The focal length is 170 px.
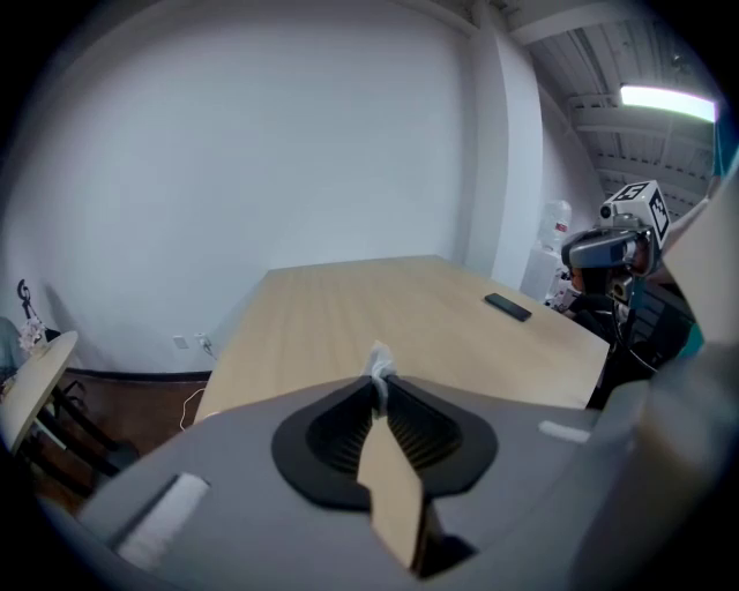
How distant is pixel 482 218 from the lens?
979mm

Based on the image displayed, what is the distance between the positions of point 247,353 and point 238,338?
2.77 inches

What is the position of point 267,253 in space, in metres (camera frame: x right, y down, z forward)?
(-0.505, -0.195, 0.759)

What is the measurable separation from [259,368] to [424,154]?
116.0 cm

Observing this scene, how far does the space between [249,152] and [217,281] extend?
0.631m

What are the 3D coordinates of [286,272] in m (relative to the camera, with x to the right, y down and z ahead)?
(-0.384, -0.093, 0.741)

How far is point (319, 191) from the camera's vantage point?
0.726m

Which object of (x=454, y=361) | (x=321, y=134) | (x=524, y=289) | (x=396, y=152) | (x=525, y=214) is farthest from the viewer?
(x=524, y=289)

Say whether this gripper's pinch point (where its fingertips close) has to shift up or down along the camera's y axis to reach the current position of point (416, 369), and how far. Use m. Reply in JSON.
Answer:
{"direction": "down", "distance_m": 0.083}

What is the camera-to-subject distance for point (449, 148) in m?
0.805

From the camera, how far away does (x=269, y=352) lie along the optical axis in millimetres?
317

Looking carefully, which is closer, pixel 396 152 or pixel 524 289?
pixel 396 152

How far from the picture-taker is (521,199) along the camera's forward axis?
82.3 centimetres

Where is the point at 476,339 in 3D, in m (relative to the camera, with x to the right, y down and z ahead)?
(0.239, 0.107, 0.357)

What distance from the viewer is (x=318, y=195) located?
0.733 m

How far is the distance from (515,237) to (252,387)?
145.0 centimetres

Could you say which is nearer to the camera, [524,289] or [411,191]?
[411,191]

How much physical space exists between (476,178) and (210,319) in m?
1.848

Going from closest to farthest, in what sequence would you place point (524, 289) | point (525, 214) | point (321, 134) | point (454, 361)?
point (454, 361) → point (321, 134) → point (525, 214) → point (524, 289)

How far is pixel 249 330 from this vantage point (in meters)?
0.376

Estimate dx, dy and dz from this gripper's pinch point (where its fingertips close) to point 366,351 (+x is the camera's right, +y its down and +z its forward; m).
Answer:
(-0.018, 0.062, 0.224)

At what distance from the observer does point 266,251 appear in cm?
75.4

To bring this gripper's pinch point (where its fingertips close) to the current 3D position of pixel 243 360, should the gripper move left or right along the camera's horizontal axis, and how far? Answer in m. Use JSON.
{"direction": "left", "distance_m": 0.267}

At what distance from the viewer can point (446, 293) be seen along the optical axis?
0.569m

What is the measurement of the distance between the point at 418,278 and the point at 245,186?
0.864 metres

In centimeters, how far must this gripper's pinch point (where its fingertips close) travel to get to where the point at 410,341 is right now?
26.7

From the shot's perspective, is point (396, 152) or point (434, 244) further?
point (434, 244)
